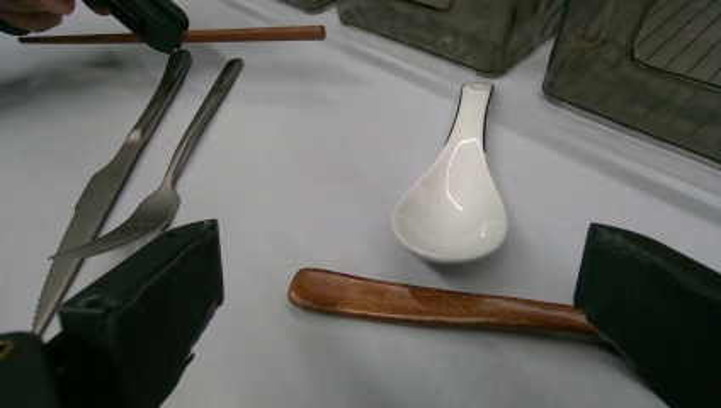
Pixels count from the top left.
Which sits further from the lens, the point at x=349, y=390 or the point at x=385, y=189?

point at x=385, y=189

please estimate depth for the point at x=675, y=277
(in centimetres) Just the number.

6.1

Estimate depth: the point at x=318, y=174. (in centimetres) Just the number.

18.5

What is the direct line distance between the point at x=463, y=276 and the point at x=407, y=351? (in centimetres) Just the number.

3.5

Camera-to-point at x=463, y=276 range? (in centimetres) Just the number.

13.9

